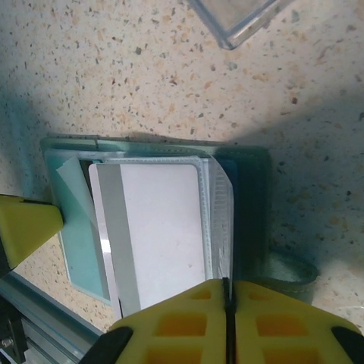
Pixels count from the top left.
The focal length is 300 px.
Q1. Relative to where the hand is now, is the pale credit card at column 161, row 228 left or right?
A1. left

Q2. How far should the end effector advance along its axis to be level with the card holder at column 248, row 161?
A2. 3.9 centimeters

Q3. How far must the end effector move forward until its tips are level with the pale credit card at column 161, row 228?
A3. 4.7 centimeters

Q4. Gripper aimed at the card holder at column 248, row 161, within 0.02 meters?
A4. no

